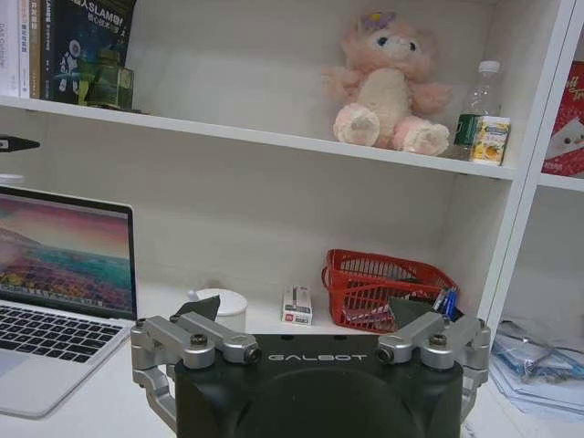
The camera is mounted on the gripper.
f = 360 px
(1) Estimate the true distance between the point at x=311, y=328 and the point at x=265, y=51. Answer in cm. Reply in plain English.
Solution: The actual distance between the point at x=311, y=328 and the point at x=265, y=51 is close to 59.2 centimeters.
(2) Let me know the depth of the point at x=549, y=30. Answer in cm. Reply in plain English.
Solution: Relative to the camera, the point at x=549, y=30 sits at a depth of 51.9 centimeters.
(3) Need the closer of the point at x=487, y=83 and the point at x=335, y=200 to the camera. Reply in plain English.
Solution: Between the point at x=487, y=83 and the point at x=335, y=200, the lens is nearest to the point at x=487, y=83.
(4) distance from camera to the point at x=265, y=51? Answer in cm. Reply in plain English.
Solution: The point at x=265, y=51 is at a depth of 77.5 centimeters.
